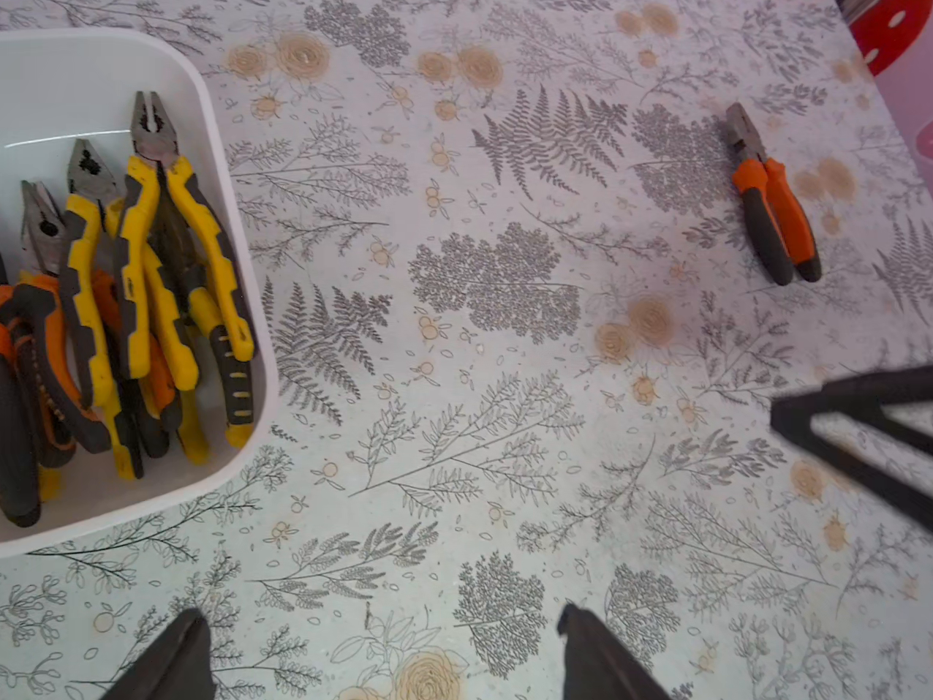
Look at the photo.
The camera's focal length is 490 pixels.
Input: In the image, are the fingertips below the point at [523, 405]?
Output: Yes.
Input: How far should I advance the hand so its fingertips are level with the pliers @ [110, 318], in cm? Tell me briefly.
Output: Approx. 16.6 centimetres.
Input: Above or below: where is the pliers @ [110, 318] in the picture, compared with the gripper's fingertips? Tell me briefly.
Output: The pliers @ [110, 318] appears above the gripper's fingertips in the picture.
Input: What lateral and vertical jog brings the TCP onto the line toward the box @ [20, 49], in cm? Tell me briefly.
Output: Roughly 20.1 centimetres left and 10.3 centimetres up.
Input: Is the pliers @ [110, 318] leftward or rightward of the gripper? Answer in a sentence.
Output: That's left.
